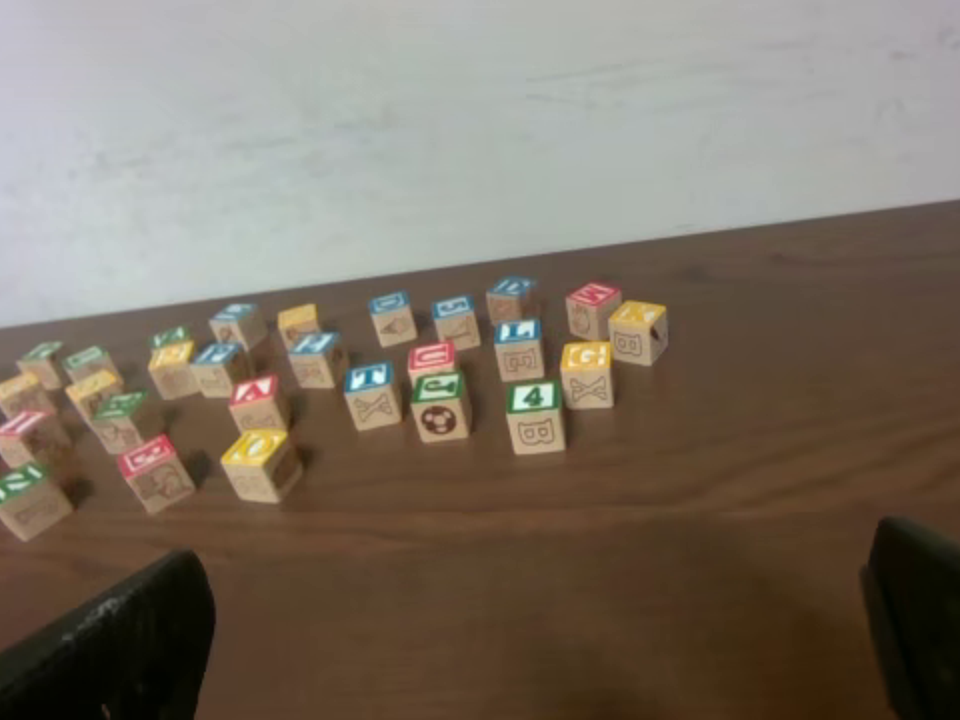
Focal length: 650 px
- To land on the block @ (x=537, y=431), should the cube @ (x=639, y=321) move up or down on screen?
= down
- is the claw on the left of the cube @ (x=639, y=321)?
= yes
